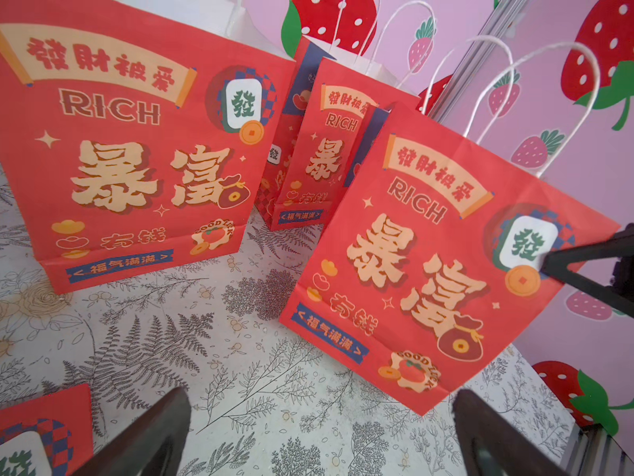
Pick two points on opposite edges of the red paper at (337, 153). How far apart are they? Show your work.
True span ≈ 25.3 cm
Endpoints: (307, 224), (371, 77)
Span in the image = √((371 - 307)² + (224 - 77)²) = 160 px
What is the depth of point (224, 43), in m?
0.20
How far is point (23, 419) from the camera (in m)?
0.21
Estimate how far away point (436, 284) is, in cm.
25.2
